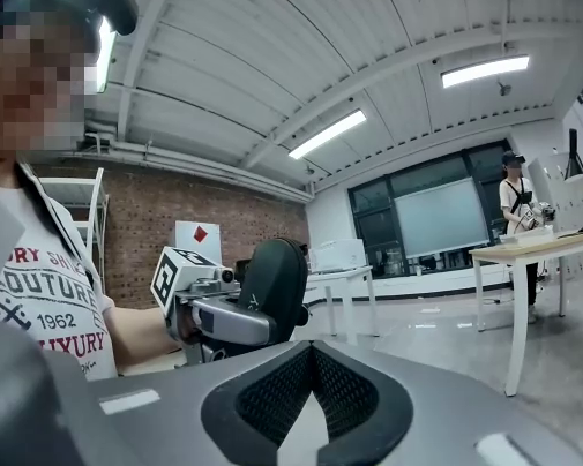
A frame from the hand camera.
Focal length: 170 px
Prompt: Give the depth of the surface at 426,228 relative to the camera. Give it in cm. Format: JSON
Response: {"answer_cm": 272.1}

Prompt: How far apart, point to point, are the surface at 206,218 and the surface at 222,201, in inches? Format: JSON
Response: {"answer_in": 17.3}

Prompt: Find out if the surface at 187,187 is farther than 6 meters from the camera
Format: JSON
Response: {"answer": false}

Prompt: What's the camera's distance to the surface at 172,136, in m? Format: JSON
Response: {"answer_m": 2.178}

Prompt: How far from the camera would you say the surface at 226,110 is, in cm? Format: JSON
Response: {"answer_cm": 200.9}

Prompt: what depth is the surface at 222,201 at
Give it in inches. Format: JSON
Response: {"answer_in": 117.5}

